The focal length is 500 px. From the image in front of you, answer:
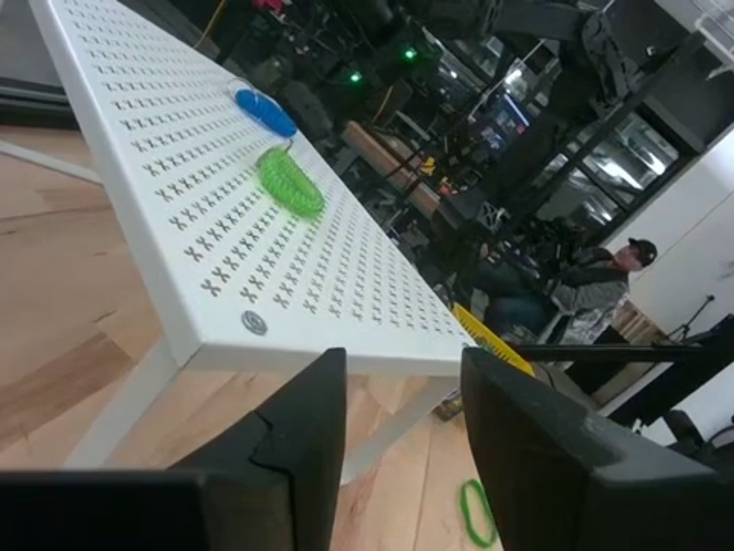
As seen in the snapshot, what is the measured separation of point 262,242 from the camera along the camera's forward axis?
211 mm

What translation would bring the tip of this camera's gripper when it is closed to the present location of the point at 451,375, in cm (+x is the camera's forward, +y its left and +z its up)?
(16.5, -3.8, -3.5)

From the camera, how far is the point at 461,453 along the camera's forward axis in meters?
0.502

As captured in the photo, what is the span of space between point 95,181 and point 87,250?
9.8 cm

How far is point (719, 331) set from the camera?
26.54 inches

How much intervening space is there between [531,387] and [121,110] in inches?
8.07

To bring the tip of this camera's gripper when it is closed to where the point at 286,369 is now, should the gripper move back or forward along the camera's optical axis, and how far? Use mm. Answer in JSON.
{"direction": "forward", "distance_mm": 60}

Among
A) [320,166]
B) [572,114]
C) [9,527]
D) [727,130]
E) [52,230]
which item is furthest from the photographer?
[727,130]

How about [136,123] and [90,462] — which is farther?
[136,123]

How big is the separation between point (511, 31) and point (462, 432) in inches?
17.56

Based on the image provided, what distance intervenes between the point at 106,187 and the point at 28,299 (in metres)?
0.153

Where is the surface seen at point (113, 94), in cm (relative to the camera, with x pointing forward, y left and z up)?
(22.0, 11.3, 8.1)

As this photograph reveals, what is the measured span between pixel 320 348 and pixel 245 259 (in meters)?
0.045

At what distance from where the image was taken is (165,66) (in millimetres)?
311

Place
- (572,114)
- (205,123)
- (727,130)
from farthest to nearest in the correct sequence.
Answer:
(727,130) → (572,114) → (205,123)

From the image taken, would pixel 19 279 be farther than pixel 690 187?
No

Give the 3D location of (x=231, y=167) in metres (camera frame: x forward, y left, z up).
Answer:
(0.256, 0.070, 0.056)

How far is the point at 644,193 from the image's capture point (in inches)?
165.26

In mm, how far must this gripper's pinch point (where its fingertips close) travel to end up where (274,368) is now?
69

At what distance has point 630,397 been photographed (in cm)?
73.0

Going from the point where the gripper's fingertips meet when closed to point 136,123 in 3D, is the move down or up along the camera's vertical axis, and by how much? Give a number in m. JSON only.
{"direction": "up", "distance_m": 0.086}

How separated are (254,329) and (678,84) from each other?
15.841 ft

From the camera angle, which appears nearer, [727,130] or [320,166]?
[320,166]

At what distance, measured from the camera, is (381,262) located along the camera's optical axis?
0.311 meters

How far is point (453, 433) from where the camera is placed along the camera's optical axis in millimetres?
524

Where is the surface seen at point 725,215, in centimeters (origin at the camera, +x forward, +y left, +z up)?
(410.5, -298.8, 50.3)

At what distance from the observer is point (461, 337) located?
0.993 feet
